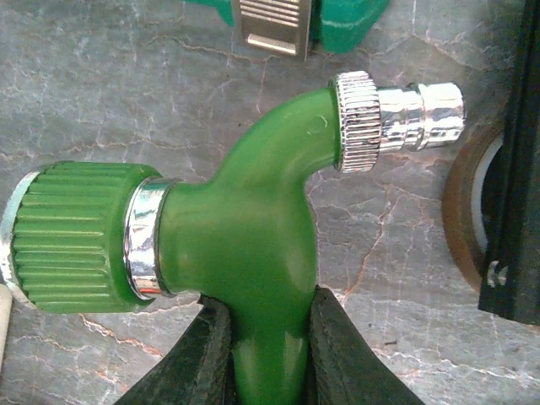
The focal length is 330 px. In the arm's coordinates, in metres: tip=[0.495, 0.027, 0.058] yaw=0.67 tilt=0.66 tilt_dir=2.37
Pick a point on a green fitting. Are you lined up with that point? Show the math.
Green fitting: at (253, 245)
Where the gripper would land if lowered vertically: (277, 321)
Gap right in the image ≈ -0.003 m
Gap up in the image ≈ 0.020 m
Image right, in the arm's axes = (cos(yaw), sin(yaw)) = (cos(0.67), sin(0.67)) = (0.784, 0.621)
Image up, in the arm's axes = (-sin(yaw), cos(yaw)) = (-0.621, 0.784)
Move = gap right × image right + gap up × image up = -0.003 × (0.784, 0.621) + 0.020 × (-0.621, 0.784) = (-0.015, 0.014) m
Target = tip + move = (0.495, 0.027) + (-0.015, 0.014) = (0.480, 0.041) m
Length of the move = √((-0.015)² + 0.014²) = 0.021 m
Lined up (within 0.02 m)? 0.021 ≥ 0.02, so no
